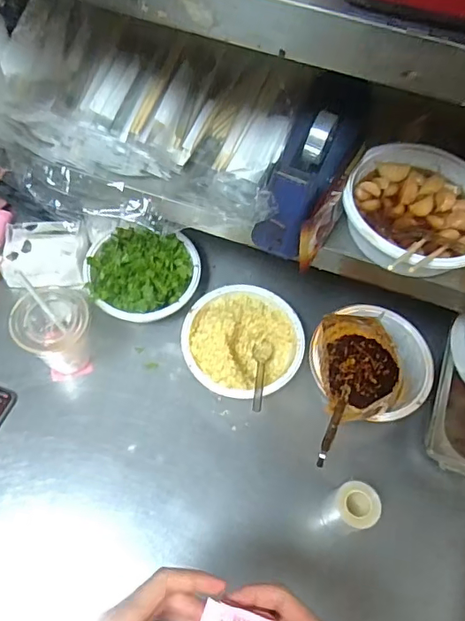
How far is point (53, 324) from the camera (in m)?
0.629
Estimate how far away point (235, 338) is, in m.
0.690
